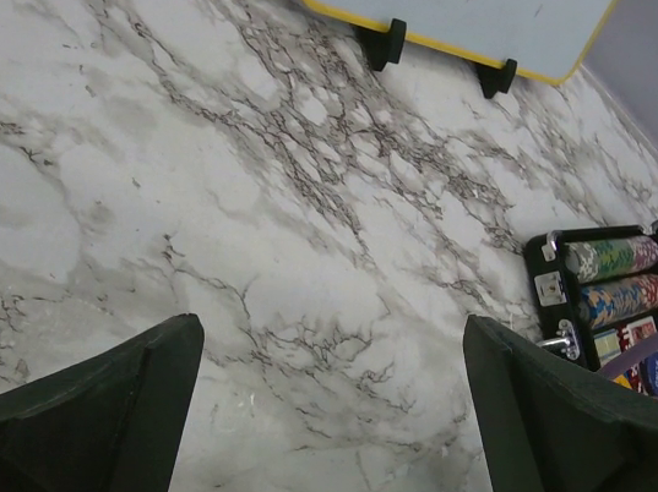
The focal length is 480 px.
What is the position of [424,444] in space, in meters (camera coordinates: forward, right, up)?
(0.326, 0.067, -0.139)

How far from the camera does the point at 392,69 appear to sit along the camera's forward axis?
1.345 ft

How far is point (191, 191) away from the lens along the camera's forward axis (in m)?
0.282

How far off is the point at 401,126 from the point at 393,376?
202mm

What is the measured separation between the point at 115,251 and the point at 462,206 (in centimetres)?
28.2

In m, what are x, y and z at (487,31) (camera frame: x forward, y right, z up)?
(0.424, 0.140, 0.190)

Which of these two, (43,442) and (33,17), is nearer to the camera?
(43,442)

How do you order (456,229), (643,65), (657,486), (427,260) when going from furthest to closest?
(643,65)
(456,229)
(427,260)
(657,486)

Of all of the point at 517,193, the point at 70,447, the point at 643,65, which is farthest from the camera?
the point at 643,65

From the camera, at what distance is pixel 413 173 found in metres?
0.392

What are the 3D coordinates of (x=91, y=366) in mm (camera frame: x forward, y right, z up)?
(100, -49, -25)

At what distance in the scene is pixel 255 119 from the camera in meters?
0.320

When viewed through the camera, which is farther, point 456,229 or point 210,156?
point 456,229

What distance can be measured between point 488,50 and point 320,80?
0.589ft

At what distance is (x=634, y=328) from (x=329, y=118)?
38.6cm

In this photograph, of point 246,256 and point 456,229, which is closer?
point 246,256

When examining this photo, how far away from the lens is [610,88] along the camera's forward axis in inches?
26.14

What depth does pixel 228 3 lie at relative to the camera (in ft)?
1.091

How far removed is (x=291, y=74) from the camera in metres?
0.347

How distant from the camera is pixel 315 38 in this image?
0.369 metres

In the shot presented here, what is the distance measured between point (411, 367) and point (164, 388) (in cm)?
24.5

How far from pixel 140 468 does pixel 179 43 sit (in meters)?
0.267

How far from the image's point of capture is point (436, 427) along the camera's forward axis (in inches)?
13.25
